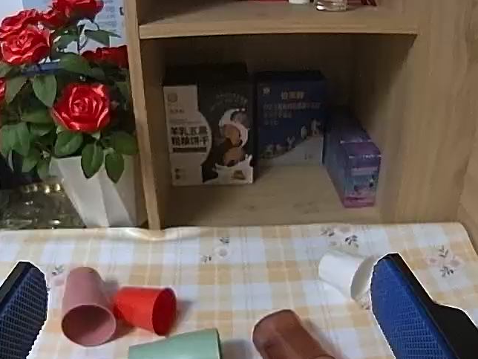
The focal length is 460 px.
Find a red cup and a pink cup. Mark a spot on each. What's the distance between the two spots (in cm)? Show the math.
Red cup: at (148, 309), depth: about 54.9 cm
Pink cup: at (85, 305), depth: about 53.4 cm
Offset in the image plane: about 7.7 cm
Depth offset = 54.9 - 53.4 = 1.5 cm
Straight-line distance = sqrt(offset in the image plane^2 + depth offset^2) = sqrt(7.7^2 + 1.5^2) = 7.8 cm
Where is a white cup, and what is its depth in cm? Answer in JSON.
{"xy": [342, 271], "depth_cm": 60.3}
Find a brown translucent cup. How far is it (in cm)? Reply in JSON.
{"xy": [292, 354], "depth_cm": 46.4}
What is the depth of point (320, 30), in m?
0.618
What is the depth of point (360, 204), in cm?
86.0
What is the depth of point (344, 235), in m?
0.748
